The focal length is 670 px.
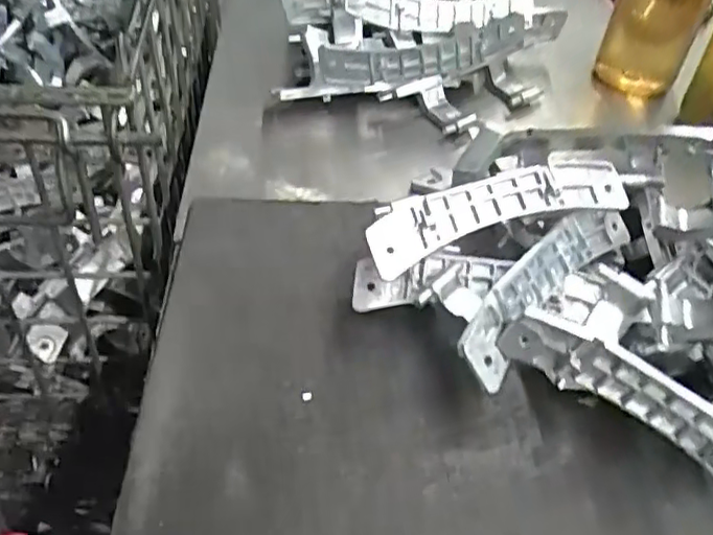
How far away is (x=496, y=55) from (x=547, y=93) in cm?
6.9

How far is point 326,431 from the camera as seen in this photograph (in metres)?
0.340

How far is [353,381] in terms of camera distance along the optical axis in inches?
14.16

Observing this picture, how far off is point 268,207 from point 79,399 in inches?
10.83

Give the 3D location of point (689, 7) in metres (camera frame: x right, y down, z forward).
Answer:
(0.261, -0.204, 0.529)

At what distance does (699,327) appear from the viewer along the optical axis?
30.3 cm

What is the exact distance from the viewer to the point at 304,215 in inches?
17.85

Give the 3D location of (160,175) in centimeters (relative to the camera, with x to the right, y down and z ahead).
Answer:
(-15.2, -7.2, 52.3)

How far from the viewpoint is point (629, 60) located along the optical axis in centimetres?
56.8

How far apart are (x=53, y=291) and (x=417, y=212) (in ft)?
1.011

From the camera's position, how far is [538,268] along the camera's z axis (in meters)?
0.359

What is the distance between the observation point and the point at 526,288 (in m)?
0.348

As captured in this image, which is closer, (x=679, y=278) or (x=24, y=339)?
(x=679, y=278)

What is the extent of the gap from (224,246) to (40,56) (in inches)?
17.23

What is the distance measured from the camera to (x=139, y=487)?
1.034 feet

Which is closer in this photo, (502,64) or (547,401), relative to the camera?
(547,401)

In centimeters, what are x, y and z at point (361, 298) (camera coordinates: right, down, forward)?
(0.3, 1.7, 37.9)

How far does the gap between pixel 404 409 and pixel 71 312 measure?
0.304 m

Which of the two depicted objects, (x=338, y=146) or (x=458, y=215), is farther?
(x=338, y=146)

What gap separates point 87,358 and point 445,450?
345 mm

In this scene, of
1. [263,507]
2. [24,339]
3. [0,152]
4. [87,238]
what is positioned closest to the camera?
[263,507]

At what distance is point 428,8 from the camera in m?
0.544

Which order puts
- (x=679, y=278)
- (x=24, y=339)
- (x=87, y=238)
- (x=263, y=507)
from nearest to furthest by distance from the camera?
1. (x=263, y=507)
2. (x=679, y=278)
3. (x=24, y=339)
4. (x=87, y=238)
